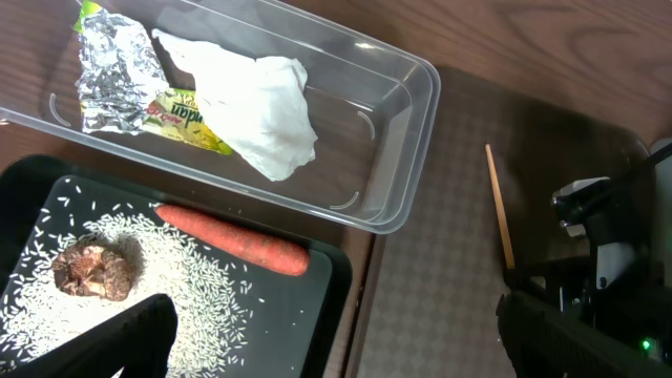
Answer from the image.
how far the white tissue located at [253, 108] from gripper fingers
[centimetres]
23.2 cm

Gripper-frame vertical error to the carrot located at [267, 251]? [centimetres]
9.9 cm down

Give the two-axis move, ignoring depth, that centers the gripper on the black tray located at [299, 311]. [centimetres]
3.5 cm left and 16.2 cm down

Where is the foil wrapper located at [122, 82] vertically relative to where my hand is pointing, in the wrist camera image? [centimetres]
2.8 cm up

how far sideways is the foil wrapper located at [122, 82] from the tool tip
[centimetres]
18.0 cm left

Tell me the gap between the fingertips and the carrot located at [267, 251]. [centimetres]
19.8 cm

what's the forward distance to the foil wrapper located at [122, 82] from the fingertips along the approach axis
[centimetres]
22.1 cm

